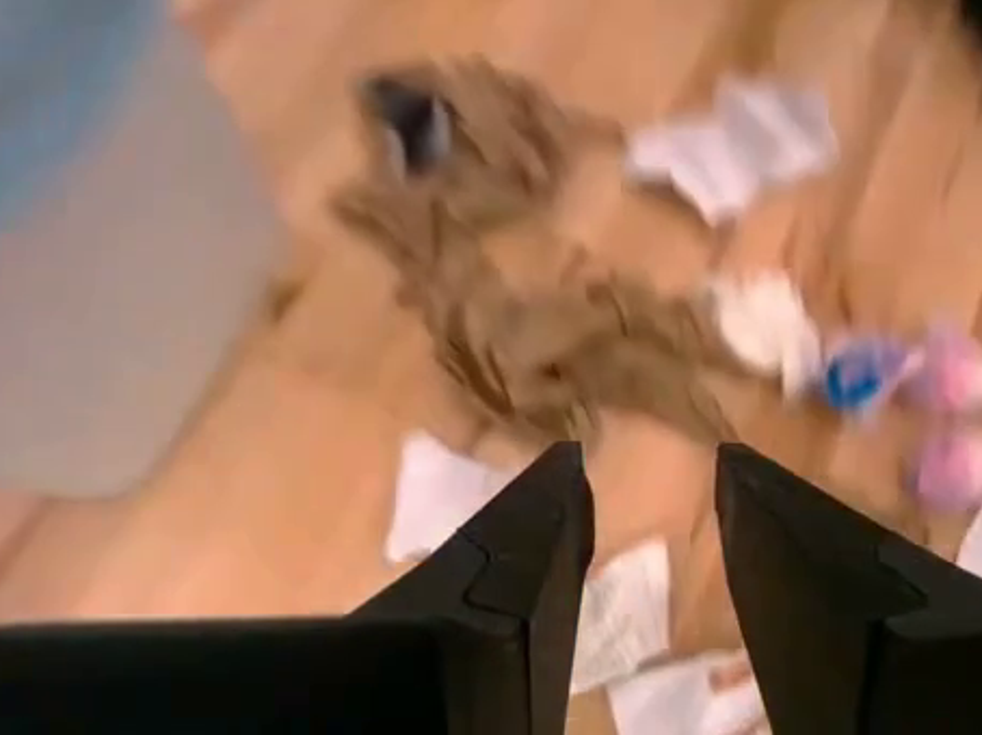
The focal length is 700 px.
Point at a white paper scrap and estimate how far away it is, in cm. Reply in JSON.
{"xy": [621, 627], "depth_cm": 33.2}
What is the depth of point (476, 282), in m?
0.34
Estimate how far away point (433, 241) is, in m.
0.39
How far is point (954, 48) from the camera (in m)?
0.49
